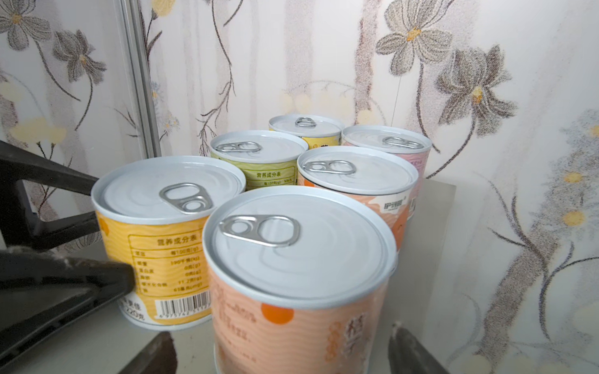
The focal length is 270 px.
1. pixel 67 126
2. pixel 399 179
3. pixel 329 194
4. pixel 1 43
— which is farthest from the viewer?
pixel 67 126

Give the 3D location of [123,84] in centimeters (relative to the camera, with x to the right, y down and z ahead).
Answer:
(-43.0, -23.4, 64.4)

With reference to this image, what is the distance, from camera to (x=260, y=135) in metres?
0.235

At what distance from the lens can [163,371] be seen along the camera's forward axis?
0.087 metres

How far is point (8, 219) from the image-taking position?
14.8 cm

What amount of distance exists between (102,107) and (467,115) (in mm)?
728

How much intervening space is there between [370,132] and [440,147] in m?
0.197

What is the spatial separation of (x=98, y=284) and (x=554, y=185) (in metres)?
0.470

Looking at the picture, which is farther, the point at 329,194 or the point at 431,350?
the point at 431,350

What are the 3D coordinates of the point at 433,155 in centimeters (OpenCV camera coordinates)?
(19.3, -4.3, 41.6)

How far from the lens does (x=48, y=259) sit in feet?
0.334

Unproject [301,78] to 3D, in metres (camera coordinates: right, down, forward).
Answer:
(0.001, -0.177, 0.481)

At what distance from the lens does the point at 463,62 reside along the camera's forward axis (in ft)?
1.203

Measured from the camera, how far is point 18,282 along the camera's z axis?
0.097m

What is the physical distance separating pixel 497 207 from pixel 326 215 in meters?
0.374

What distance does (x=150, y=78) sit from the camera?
667 millimetres

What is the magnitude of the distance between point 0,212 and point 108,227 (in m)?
0.088

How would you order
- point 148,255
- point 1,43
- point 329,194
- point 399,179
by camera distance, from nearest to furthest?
point 148,255 → point 329,194 → point 399,179 → point 1,43

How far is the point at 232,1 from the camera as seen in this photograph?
0.499 metres

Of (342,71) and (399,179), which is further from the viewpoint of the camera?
(342,71)

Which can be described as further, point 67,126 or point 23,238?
point 67,126

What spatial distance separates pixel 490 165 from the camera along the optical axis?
386 mm

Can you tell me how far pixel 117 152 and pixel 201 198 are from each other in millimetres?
685
